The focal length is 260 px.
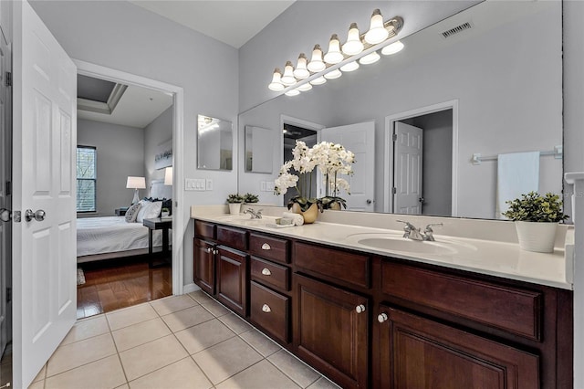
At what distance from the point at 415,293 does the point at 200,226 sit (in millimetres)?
2064

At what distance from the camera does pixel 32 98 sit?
142 centimetres

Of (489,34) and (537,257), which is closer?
(537,257)

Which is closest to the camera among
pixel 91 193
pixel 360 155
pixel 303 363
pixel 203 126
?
pixel 303 363

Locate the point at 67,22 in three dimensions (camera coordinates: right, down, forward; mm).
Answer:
(-1737, -1329, 2021)

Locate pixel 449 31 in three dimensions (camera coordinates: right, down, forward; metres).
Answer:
(0.87, -0.90, 1.44)

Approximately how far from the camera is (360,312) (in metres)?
1.15

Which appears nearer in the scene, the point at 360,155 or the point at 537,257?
the point at 537,257

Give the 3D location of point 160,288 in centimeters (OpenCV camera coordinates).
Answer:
(-143, 102, 284)

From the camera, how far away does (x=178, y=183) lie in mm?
2584

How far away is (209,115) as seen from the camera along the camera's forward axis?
9.23ft

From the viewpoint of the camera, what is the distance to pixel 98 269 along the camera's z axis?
347cm

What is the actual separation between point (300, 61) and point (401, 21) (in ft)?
2.81

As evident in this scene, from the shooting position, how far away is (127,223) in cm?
405

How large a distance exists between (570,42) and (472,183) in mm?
683

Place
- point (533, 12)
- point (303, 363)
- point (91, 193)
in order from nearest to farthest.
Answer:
point (533, 12), point (303, 363), point (91, 193)

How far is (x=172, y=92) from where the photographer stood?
8.45 feet

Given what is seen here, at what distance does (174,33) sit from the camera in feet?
8.46

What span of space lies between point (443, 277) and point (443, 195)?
70cm

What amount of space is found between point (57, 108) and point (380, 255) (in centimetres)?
216

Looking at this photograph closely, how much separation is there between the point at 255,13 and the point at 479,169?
7.66 ft

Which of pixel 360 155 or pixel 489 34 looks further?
pixel 360 155

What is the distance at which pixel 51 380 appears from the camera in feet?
4.69
